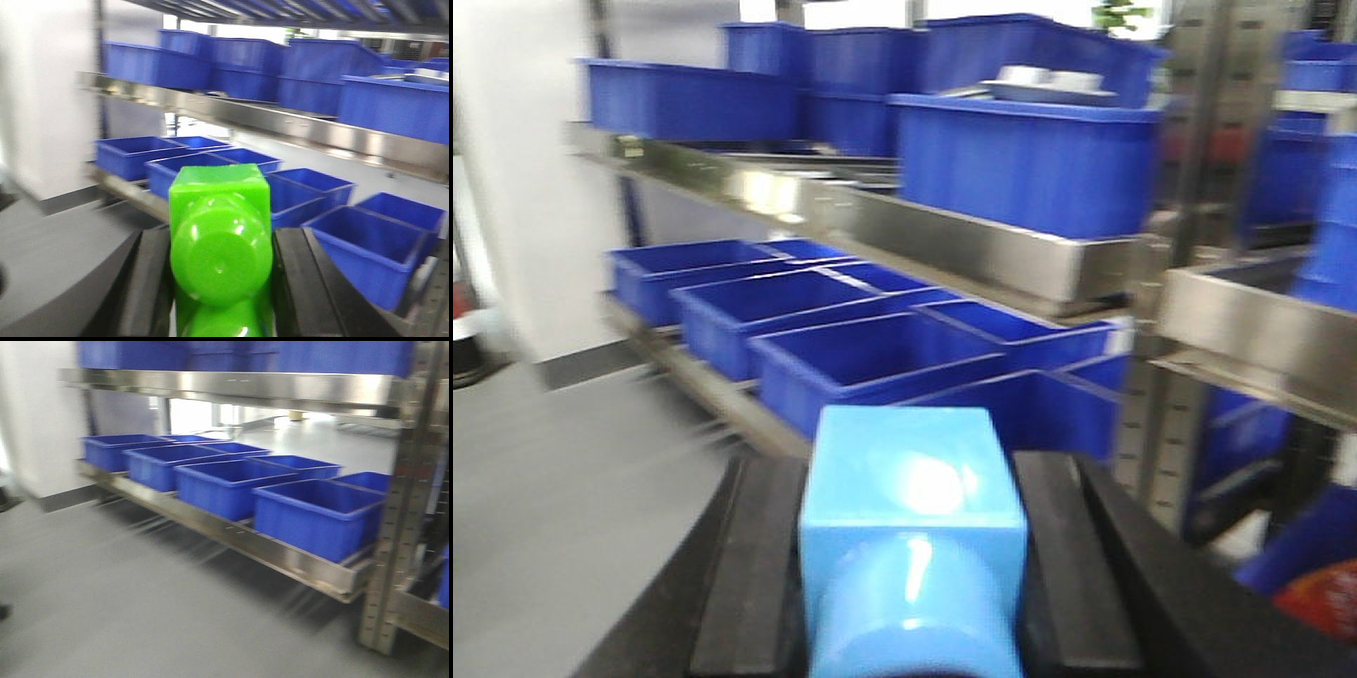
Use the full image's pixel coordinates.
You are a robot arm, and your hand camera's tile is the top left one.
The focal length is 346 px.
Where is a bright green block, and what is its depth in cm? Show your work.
Pixel: (221, 238)
Opposite edges: (170, 251), (272, 250)
Size in the image = √((272 - 170)² + (251 - 250)²) = 102 px
Physical size ≈ 2.8 cm
Distance = focal length × physical size / size in the image = 346 × 2.8 / 102 = 9.5 cm
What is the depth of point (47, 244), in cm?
188.0
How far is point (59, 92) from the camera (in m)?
1.992
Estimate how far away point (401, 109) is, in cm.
100.9
